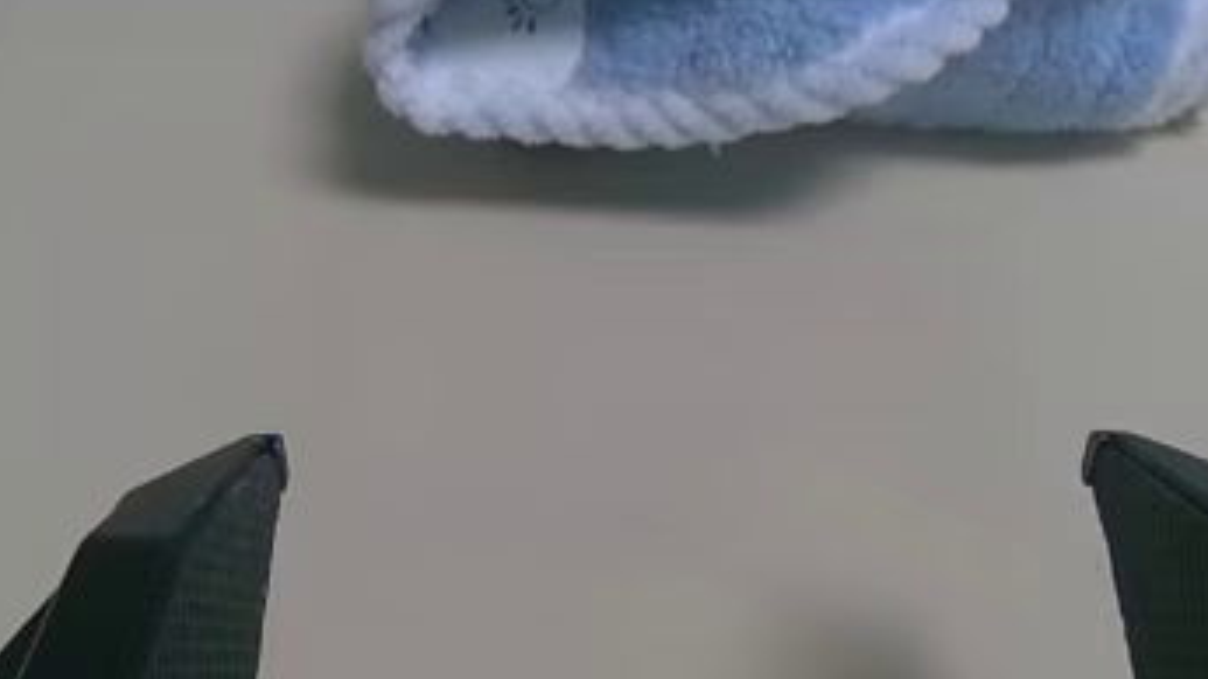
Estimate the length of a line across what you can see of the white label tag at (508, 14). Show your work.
Physical size ≈ 2.0 cm
Opposite edges: (434, 10), (581, 18)
Size in pixels = sqrt((581 - 434)^2 + (18 - 10)^2) = 147 px
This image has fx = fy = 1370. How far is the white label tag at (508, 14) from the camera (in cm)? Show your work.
Depth = focal length * physical size / size in pixels = 1370 * 2.0 / 147 = 18.6 cm
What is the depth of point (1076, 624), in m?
0.163
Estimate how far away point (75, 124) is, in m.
0.225
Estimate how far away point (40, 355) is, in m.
0.192
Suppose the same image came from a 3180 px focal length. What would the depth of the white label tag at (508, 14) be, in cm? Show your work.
Depth = focal length * physical size / size in pixels = 3180 * 2.0 / 147 = 43.3 cm
